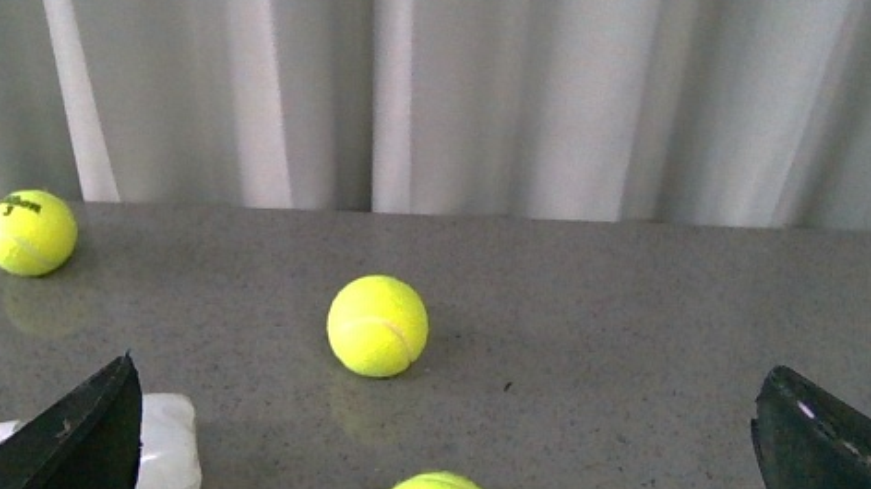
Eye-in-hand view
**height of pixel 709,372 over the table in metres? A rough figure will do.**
roughly 0.00 meters

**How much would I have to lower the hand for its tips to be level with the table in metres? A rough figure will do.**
roughly 0.27 meters

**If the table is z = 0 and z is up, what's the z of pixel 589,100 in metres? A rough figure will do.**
roughly 0.12 meters

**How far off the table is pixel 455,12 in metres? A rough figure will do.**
roughly 0.20 meters

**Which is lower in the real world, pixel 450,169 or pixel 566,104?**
pixel 450,169

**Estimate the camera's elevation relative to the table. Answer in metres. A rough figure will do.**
roughly 0.34 meters

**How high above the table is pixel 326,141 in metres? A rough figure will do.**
roughly 0.07 meters

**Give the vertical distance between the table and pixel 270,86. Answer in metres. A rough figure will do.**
roughly 0.13 meters

